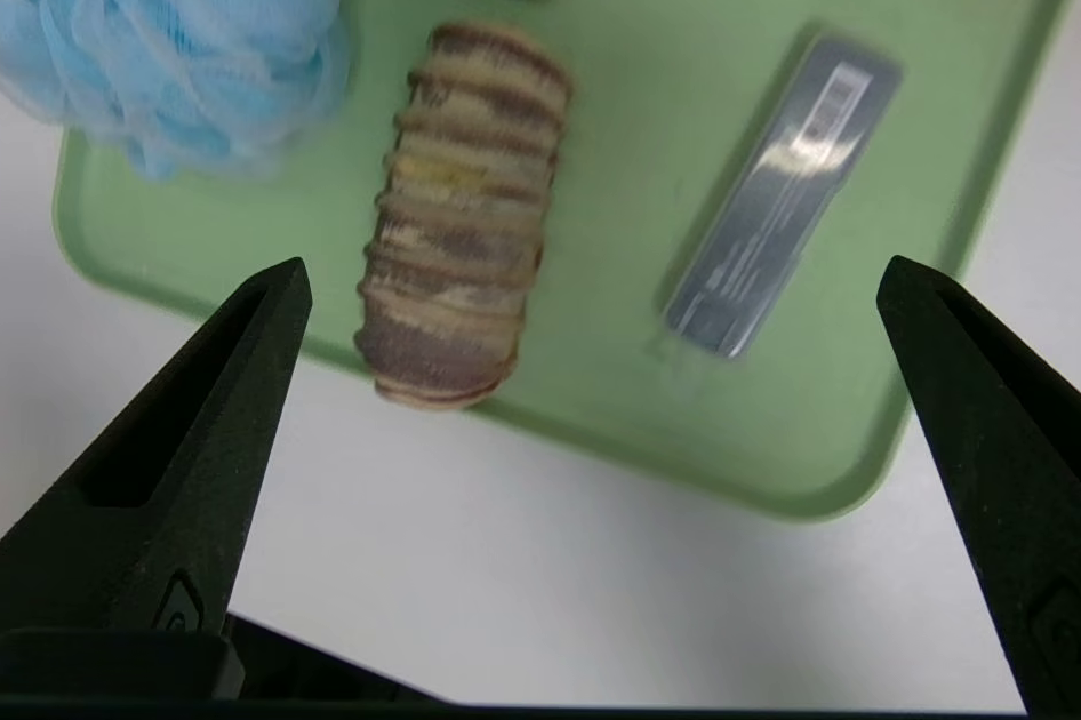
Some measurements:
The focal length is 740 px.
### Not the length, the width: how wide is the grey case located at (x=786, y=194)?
34 millimeters

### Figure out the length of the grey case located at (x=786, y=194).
126 millimeters

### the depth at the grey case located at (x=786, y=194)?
277 millimeters

